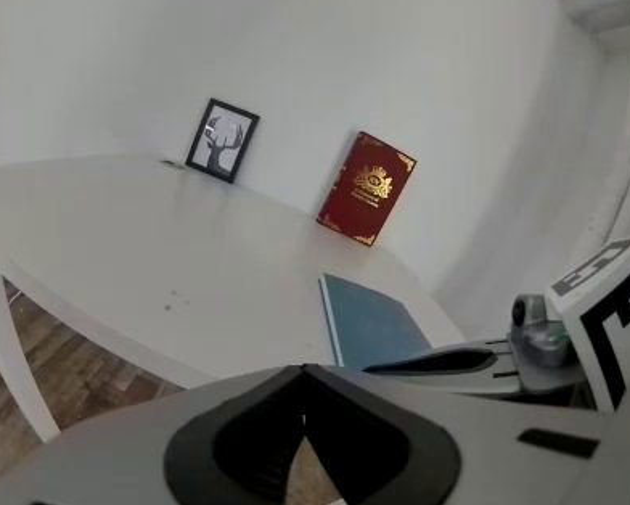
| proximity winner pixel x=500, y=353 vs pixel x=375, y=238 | pixel x=500, y=353 |
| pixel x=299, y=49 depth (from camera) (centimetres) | 52.3 |
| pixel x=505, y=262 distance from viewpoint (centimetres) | 77.9 |
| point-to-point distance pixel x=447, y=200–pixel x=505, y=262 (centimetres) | 36.5 |
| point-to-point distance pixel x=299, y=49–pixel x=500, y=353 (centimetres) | 73.5 |
